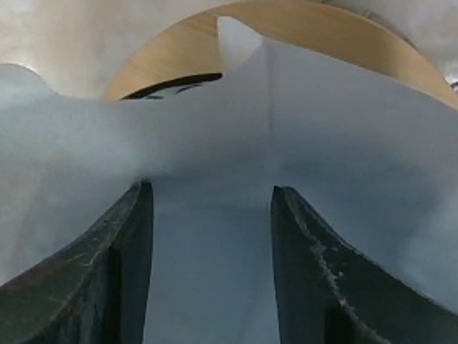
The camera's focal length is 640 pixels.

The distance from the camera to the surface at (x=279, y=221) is 13 cm.
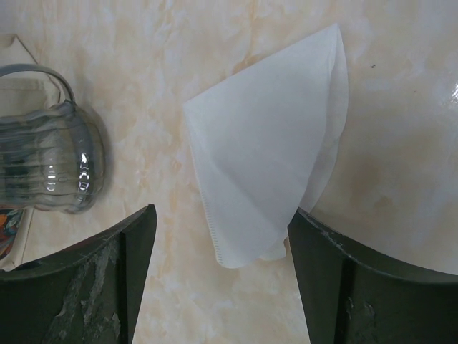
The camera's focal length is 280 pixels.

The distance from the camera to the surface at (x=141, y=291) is 12 cm.
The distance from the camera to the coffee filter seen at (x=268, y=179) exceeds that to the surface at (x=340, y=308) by 8 cm.
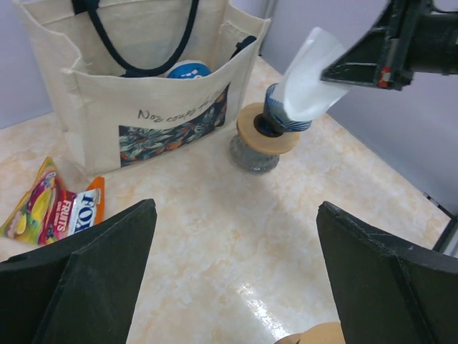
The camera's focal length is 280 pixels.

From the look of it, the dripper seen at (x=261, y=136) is 50 cm from the camera.
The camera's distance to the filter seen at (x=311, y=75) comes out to 36 cm.
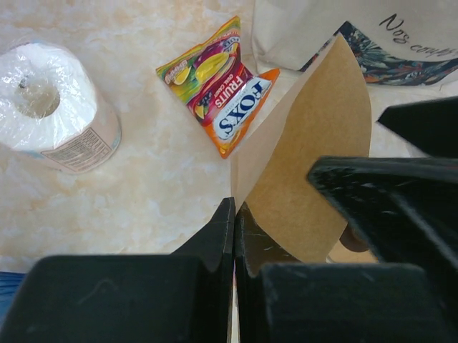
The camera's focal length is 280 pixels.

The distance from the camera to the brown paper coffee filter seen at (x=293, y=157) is 13 cm.
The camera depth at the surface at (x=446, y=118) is 16 cm.
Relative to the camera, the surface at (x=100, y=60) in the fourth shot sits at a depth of 39 cm.
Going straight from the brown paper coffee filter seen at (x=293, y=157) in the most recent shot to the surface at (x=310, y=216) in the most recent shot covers 3 cm.
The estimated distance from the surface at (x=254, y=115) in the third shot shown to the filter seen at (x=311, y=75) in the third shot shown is 18 cm.
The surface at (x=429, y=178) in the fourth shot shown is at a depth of 9 cm.
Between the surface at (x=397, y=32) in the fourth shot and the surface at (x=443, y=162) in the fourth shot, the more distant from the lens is the surface at (x=397, y=32) in the fourth shot.
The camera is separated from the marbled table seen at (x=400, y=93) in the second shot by 12 cm.
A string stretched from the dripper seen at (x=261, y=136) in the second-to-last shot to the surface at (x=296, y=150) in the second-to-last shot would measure 18 cm.
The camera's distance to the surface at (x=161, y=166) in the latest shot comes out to 37 cm.
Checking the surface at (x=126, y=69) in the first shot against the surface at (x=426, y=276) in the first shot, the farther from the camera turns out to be the surface at (x=126, y=69) in the first shot.
